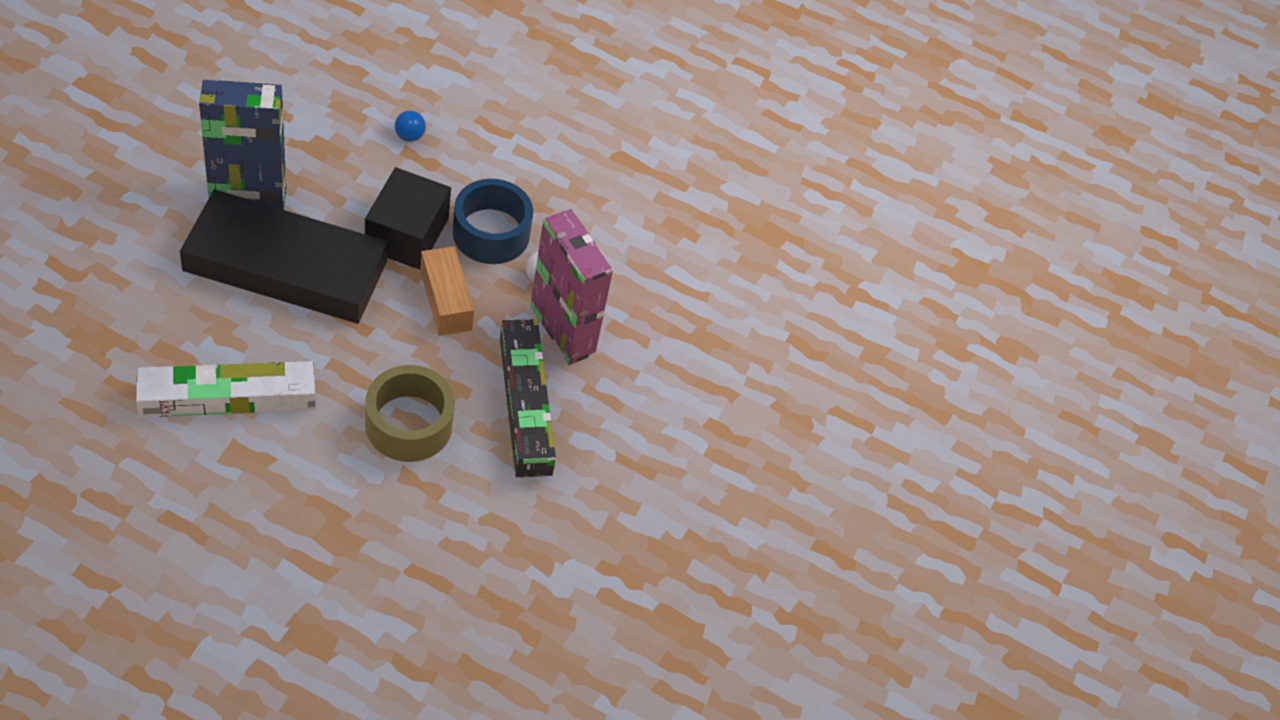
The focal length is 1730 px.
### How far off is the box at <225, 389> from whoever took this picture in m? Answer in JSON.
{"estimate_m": 1.92}

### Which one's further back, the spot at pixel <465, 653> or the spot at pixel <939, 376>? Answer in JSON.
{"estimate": "spot at pixel <939, 376>"}

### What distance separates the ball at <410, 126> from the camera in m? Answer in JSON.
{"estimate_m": 2.17}

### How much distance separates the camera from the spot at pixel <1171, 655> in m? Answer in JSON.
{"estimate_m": 1.94}

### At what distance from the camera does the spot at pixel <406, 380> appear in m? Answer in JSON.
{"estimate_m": 1.96}

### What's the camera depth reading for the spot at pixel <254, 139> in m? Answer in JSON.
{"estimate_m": 2.00}

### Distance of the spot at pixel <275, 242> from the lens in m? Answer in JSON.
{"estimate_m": 2.03}

